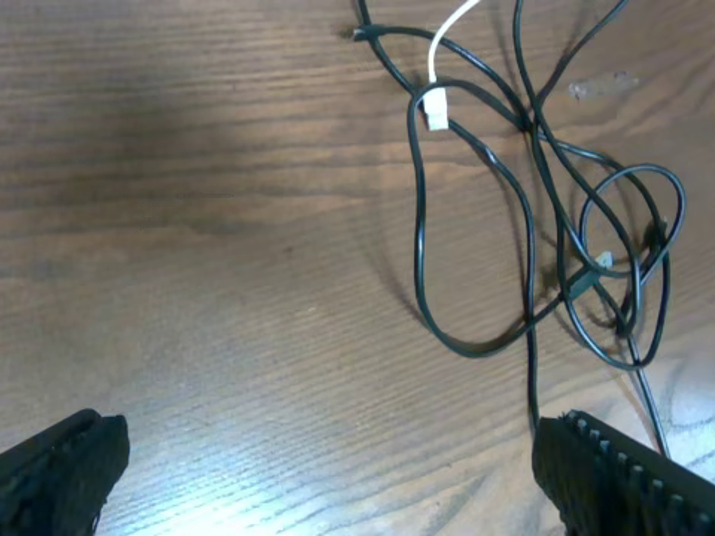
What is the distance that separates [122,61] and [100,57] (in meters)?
0.01

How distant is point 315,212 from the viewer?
284 mm

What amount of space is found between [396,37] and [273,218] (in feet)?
0.53

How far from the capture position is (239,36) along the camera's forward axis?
0.29 m

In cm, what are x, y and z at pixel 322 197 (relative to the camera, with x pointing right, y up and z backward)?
(-2.1, 4.2, -28.8)

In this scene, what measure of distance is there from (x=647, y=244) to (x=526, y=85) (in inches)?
6.18

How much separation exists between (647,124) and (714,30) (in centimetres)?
16.3

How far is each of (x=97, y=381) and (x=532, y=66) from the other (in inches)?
14.40

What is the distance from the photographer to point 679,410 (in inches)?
14.53

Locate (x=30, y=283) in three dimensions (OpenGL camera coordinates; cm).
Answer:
(-15.5, -0.7, -22.0)

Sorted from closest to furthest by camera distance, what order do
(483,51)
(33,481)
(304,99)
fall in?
1. (33,481)
2. (304,99)
3. (483,51)

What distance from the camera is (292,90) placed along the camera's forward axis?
0.961ft

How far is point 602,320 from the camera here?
1.168ft

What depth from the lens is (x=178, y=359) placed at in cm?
24.0

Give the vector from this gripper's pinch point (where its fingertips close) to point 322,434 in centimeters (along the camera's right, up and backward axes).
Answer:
(-1.4, -5.6, -16.7)

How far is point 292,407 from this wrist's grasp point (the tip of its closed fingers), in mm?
170

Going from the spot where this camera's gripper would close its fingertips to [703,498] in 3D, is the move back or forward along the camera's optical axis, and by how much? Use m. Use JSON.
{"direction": "back", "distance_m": 0.029}

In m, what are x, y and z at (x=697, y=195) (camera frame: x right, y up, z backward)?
(0.290, 0.062, -0.424)

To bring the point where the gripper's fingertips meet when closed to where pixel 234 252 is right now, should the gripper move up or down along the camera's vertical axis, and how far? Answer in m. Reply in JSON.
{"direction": "up", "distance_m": 0.042}

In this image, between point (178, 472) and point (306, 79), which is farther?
point (306, 79)

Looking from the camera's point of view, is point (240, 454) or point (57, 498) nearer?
point (57, 498)

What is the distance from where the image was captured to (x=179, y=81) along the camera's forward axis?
0.874ft

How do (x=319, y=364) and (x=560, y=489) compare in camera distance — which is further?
(x=319, y=364)

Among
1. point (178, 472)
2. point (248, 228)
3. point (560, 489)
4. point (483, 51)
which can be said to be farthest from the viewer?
point (483, 51)

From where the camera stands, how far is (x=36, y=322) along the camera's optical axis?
0.717ft

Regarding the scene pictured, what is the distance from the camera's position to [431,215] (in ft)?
1.03

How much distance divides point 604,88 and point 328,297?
30.0 centimetres
